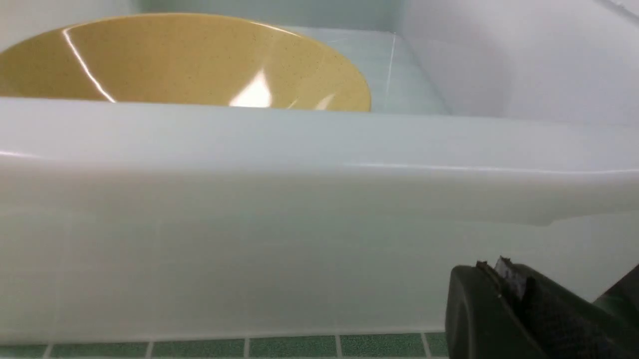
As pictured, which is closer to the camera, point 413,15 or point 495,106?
point 495,106

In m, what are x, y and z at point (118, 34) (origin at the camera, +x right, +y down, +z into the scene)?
(-0.149, -0.111, 0.334)

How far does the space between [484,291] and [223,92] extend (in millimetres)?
281

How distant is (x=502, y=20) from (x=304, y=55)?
15.9cm

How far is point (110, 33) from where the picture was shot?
332 millimetres

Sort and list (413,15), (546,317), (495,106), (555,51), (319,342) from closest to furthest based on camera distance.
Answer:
1. (546,317)
2. (319,342)
3. (555,51)
4. (495,106)
5. (413,15)

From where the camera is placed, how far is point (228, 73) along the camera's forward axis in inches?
13.62

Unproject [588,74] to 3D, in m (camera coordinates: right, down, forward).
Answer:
(0.157, -0.065, 0.266)

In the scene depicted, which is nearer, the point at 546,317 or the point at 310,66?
the point at 546,317

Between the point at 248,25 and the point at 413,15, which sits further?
the point at 413,15

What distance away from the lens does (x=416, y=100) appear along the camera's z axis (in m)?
0.443

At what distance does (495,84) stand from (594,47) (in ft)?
0.336

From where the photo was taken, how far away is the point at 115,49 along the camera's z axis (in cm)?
33.1

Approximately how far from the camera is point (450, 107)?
0.440 metres

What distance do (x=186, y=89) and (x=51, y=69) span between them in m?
0.087

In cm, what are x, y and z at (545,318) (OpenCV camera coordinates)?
(4.6, 2.7, 9.3)

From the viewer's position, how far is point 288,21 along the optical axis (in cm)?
56.9

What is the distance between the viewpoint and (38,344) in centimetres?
20.9

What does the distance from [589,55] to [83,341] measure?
311 mm

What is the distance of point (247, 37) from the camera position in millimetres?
349

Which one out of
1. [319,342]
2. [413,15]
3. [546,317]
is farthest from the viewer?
[413,15]

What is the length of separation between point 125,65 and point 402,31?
34.6 cm

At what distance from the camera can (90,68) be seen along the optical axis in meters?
0.319
